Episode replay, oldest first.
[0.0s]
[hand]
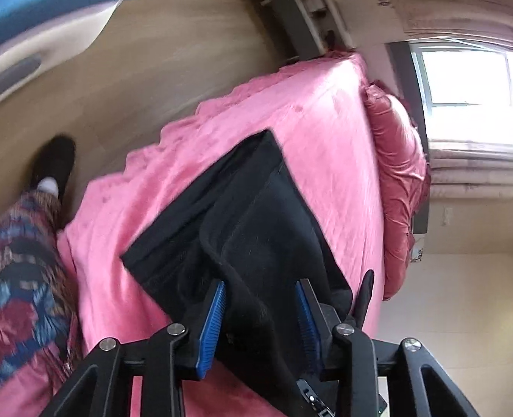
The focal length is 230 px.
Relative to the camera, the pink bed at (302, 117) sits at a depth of 0.379 m.
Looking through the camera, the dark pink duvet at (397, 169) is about 1.080 m away.
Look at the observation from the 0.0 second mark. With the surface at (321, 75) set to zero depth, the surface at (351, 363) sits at -0.524 m.
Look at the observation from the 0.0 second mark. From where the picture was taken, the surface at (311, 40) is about 1.160 m away.
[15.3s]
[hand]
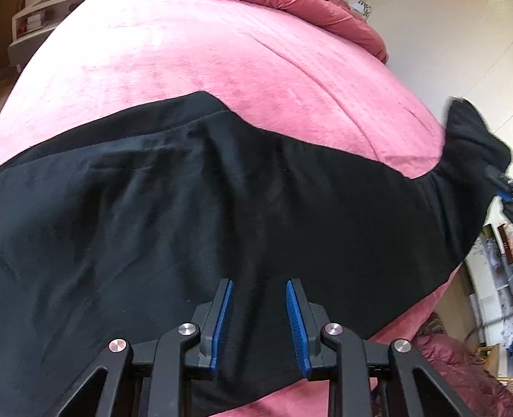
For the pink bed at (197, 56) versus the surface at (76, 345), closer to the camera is the surface at (76, 345).
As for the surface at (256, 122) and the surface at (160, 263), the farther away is the surface at (256, 122).
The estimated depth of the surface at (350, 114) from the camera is 0.356 m.
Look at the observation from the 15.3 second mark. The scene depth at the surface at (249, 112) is 0.252 m.
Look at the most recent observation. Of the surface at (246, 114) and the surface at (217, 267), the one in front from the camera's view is the surface at (217, 267).
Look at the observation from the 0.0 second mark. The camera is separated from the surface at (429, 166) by 1.604 m.
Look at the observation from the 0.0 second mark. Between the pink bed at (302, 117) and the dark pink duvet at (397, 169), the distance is 0.970 m.
